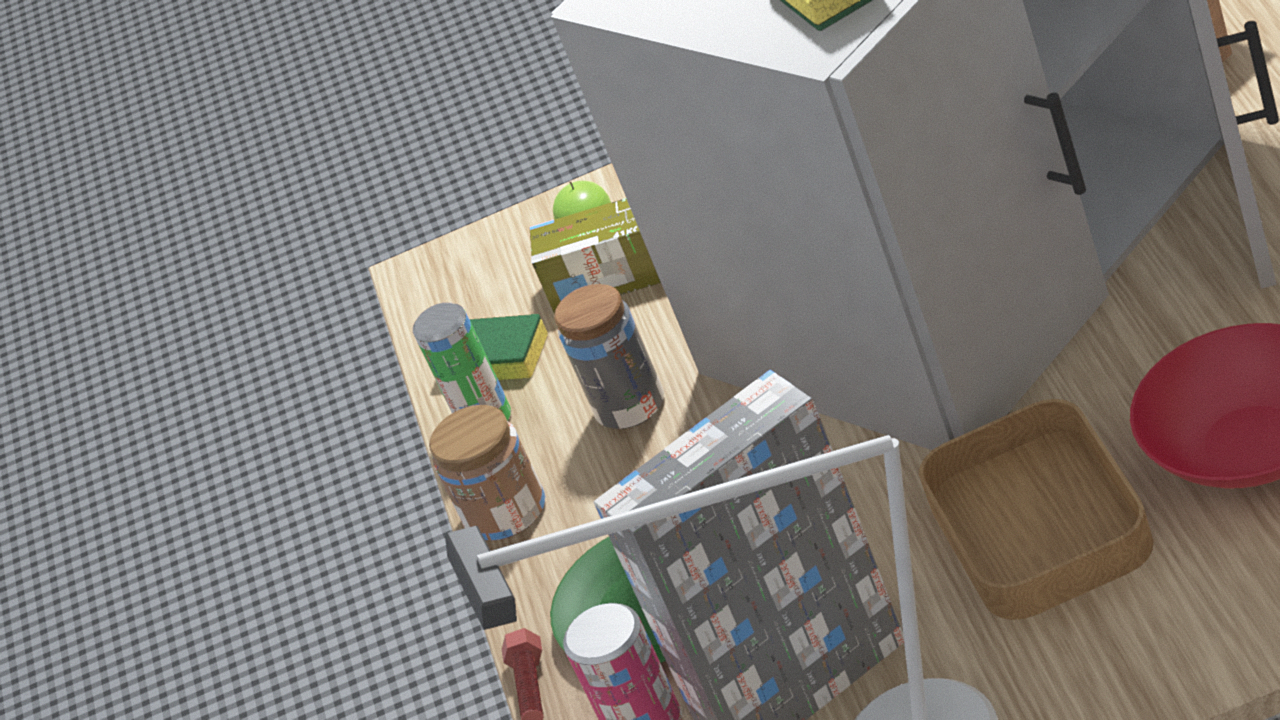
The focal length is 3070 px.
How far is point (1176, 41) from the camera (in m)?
2.836
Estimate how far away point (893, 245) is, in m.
2.538
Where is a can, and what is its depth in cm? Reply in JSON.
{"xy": [619, 666], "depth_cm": 247.9}
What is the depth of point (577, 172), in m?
4.430
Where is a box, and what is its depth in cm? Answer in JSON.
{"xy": [755, 565], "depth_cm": 241.3}
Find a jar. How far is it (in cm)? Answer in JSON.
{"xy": [486, 472], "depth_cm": 274.7}
